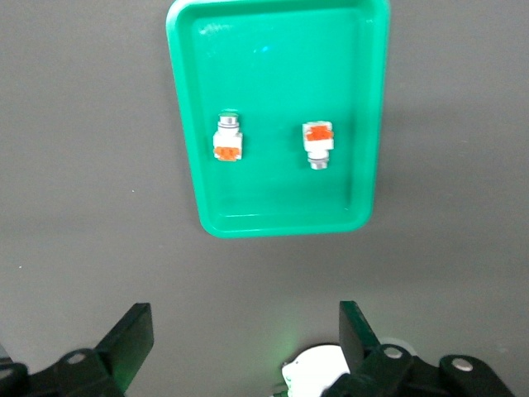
<question>vertical distance from gripper axis to the green tray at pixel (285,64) (end-effector frame)?</question>
<answer>221 millimeters up in the tool frame.</answer>
<question>quick check: the green tray left or right of the tool tip</question>
<answer>Should be right.</answer>
<question>How far should the end effector advance along its axis to be level with the green tray?</question>
<answer>279 millimeters from the fingertips.</answer>
